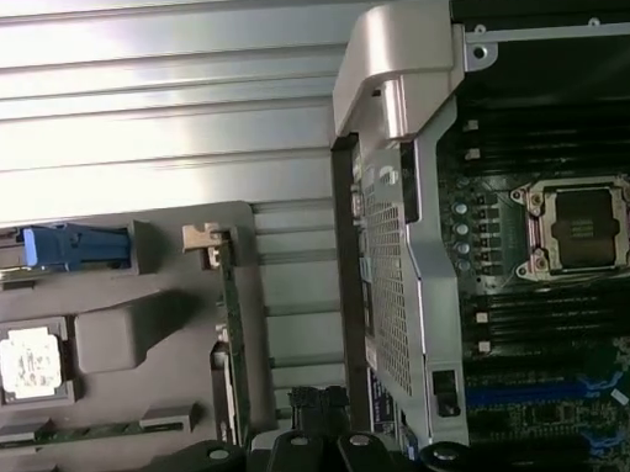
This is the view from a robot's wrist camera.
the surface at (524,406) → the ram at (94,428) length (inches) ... 12.5
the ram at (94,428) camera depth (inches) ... 13.6
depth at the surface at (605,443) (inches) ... 14.2
